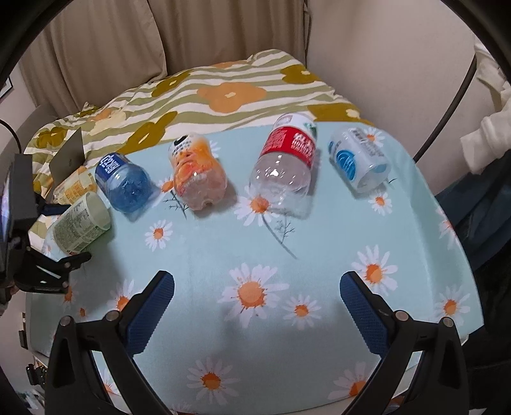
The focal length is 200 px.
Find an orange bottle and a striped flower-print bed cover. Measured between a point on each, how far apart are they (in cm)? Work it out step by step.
Orange bottle: at (196, 172), depth ≈ 18.6 cm
Striped flower-print bed cover: at (230, 92), depth ≈ 72.4 cm
Offset in the image plane ≈ 50.2 cm
Depth offset = 72.4 − 18.6 = 53.8 cm
Straight-line distance = √(offset in the image plane² + depth offset²) = √(50.2² + 53.8²) = 73.6 cm
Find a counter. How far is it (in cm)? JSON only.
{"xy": [319, 335], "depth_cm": 15.7}
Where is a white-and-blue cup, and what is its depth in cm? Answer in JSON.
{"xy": [357, 159], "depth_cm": 19.8}
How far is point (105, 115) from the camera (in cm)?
76.3
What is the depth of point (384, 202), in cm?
22.5
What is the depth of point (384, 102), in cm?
57.1
